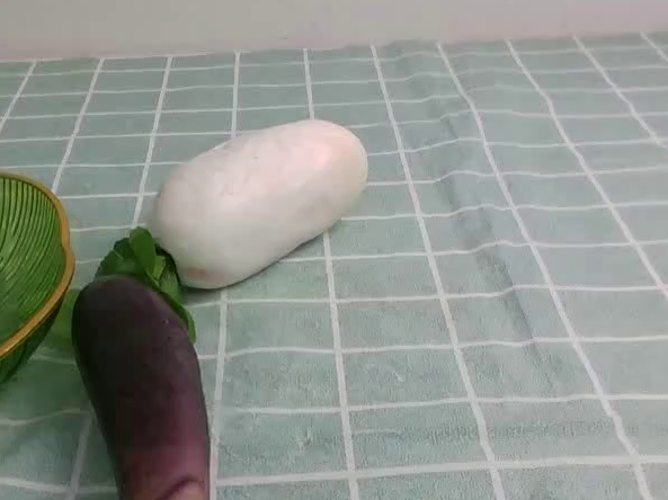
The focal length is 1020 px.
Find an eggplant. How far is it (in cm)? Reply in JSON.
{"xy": [153, 418], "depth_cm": 32.7}
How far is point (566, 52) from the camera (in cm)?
69.8
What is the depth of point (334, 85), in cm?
66.7
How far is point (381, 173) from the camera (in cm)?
55.3
